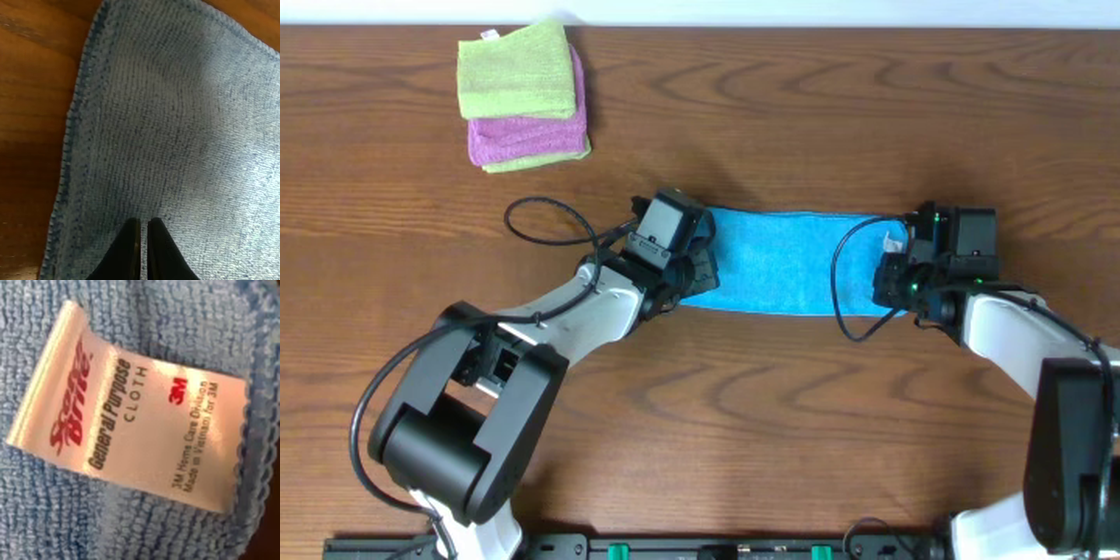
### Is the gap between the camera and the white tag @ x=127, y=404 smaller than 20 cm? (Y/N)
Y

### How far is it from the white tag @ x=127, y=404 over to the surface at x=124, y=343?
Approx. 1.1 cm

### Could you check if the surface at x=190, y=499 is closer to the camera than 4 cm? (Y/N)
N

